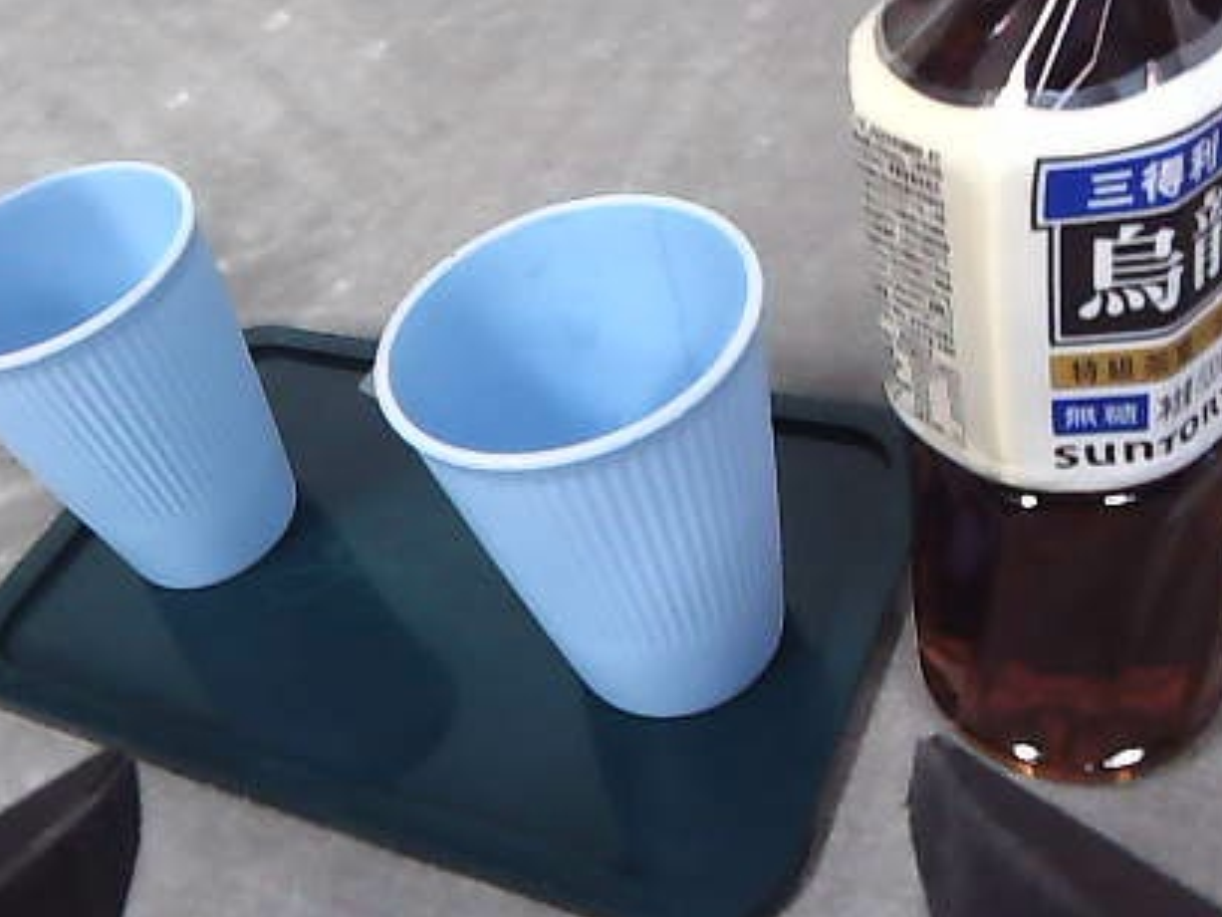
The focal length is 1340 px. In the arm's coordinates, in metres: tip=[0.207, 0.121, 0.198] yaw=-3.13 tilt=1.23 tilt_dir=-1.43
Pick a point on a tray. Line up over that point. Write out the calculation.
Tray: at (363, 685)
Going straight down, the gripper lands: below the picture
Gap right in the picture ≈ -0.101 m
Gap up in the picture ≈ 0.157 m
Picture right, in the arm's axes = (cos(yaw), sin(yaw)) = (cos(-3.13), sin(-3.13)) = (-1.000, -0.012)
Picture up, in the arm's axes = (-sin(yaw), cos(yaw)) = (0.012, -1.000)
Move = gap right × picture right + gap up × picture up = -0.101 × (-1.000, -0.012) + 0.157 × (0.012, -1.000) = (0.103, -0.156) m
New position = tip + move = (0.207, 0.121) + (0.103, -0.156) = (0.310, -0.035) m
Length of the move = √(0.103² + (-0.156)²) = 0.187 m
Lined up already (within 0.02 m)? 0.187 ≥ 0.02, so no
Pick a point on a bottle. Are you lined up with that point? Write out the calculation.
Bottle: at (1074, 88)
Going straight down, the gripper lands: below the picture
Gap right in the picture ≈ 0.074 m
Gap up in the picture ≈ 0.097 m
Picture right, in the arm's axes = (cos(yaw), sin(yaw)) = (cos(-3.13), sin(-3.13)) = (-1.000, -0.012)
Picture up, in the arm's axes = (-sin(yaw), cos(yaw)) = (0.012, -1.000)
Move = gap right × picture right + gap up × picture up = 0.074 × (-1.000, -0.012) + 0.097 × (0.012, -1.000) = (-0.073, -0.098) m
New position = tip + move = (0.207, 0.121) + (-0.073, -0.098) = (0.134, 0.023) m
Length of the move = √((-0.073)² + (-0.098)²) = 0.122 m
Lined up (within 0.02 m)? 0.122 ≥ 0.02, so no
